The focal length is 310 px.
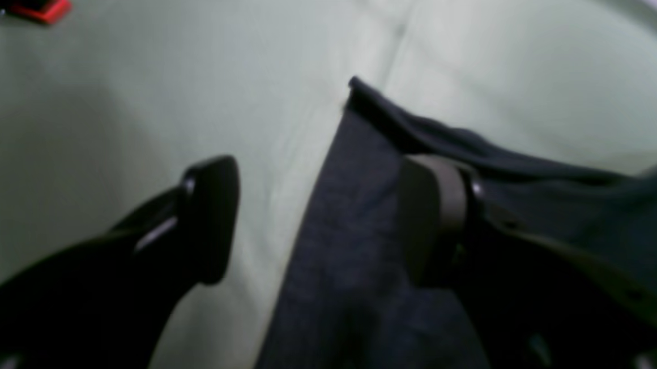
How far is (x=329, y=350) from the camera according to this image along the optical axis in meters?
0.162

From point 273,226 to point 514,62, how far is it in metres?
0.250

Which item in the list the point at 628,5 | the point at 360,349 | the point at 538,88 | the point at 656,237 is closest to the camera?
the point at 360,349

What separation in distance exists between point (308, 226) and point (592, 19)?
1.153 ft

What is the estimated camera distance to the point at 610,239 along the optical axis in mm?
200

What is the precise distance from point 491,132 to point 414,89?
6.7 centimetres

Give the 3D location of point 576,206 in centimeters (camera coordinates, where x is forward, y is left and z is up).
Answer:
(21.1, -16.9, -1.5)

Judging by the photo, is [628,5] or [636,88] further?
[628,5]

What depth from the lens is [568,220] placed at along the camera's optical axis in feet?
0.681

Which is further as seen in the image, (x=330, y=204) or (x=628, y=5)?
(x=628, y=5)

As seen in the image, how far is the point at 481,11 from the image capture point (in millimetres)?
298

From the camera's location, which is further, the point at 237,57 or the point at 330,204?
the point at 237,57

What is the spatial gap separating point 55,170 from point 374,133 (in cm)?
21.6

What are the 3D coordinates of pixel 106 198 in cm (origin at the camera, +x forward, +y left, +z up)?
(19.0, 14.0, -0.9)

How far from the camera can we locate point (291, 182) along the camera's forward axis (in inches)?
8.01

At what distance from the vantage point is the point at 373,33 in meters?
0.273

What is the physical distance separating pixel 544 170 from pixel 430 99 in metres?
0.096

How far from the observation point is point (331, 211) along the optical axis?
197 mm

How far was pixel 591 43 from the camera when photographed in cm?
29.3

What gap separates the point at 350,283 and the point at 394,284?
0.026 metres

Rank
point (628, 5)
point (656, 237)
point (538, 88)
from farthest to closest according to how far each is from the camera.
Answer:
point (628, 5), point (538, 88), point (656, 237)

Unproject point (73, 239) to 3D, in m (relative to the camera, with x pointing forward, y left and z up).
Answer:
(0.177, 0.152, -0.033)

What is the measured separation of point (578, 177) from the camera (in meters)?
0.218
